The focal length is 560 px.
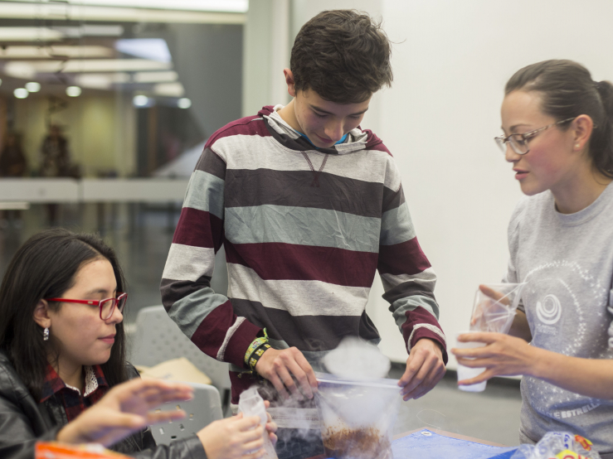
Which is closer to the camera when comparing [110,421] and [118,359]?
[110,421]

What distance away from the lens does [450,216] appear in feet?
12.6

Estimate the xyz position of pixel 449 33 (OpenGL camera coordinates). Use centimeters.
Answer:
(96, 132, -374)

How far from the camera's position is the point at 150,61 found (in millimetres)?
4166

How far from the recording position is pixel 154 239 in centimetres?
435

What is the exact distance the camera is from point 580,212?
1.20 metres

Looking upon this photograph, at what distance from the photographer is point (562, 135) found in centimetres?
117

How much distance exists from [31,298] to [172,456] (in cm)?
55

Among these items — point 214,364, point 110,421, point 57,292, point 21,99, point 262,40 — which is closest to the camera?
point 110,421

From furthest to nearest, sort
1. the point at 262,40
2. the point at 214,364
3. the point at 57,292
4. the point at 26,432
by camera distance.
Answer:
the point at 262,40
the point at 214,364
the point at 57,292
the point at 26,432

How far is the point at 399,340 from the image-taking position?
386 centimetres

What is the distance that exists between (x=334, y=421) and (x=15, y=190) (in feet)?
10.0

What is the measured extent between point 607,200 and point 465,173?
2.65m

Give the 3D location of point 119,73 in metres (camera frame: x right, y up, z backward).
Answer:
(-1.34, 1.12, -4.00)

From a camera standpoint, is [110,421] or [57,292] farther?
[57,292]

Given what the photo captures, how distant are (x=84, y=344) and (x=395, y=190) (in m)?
0.84

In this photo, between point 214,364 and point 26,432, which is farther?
point 214,364

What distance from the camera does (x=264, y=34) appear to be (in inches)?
173

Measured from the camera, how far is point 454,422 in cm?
319

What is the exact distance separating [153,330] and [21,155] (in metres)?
1.56

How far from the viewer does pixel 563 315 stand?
117 centimetres

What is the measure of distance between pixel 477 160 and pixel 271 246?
9.05ft

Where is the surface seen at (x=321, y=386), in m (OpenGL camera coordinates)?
(0.03, -0.34, -1.19)
